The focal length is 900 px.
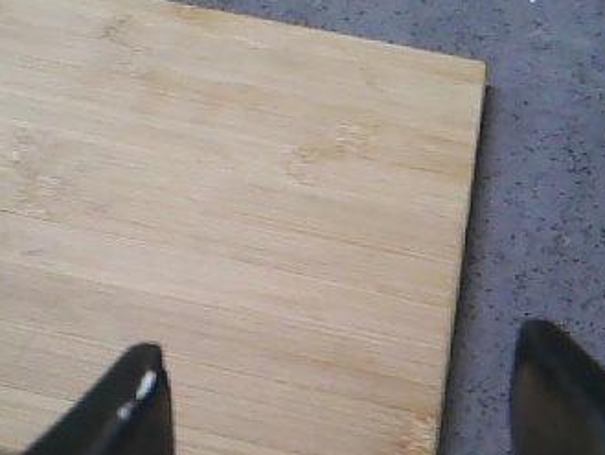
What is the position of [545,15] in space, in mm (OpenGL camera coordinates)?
(132, 115, -483)

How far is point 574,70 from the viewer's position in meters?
0.45

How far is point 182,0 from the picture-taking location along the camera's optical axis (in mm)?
468

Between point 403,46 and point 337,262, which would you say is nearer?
point 337,262

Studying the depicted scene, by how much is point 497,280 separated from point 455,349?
38mm

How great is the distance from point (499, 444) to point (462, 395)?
0.067 ft

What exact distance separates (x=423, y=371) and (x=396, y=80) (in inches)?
6.09

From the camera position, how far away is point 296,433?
283 millimetres

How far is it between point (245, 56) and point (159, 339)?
6.27 inches

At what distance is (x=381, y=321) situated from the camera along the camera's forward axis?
1.027ft

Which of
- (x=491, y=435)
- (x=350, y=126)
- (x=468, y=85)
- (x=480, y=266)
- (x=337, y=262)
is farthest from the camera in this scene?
(x=468, y=85)

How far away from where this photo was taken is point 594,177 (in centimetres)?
39.3

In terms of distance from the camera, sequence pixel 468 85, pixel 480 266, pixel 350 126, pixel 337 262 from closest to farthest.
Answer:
pixel 337 262 → pixel 480 266 → pixel 350 126 → pixel 468 85

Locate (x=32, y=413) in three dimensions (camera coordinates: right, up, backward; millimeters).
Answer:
(-81, -55, -283)

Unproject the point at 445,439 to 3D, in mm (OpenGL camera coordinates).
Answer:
(47, -68, -301)

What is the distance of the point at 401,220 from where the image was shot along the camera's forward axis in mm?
346

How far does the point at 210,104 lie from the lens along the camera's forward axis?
1.267 ft

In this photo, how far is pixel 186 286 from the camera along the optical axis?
1.044 ft

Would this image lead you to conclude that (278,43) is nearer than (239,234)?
No

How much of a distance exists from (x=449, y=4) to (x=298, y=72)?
125 mm

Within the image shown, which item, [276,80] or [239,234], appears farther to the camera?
[276,80]

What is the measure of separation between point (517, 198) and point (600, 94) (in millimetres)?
94

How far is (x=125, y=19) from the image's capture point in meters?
0.42
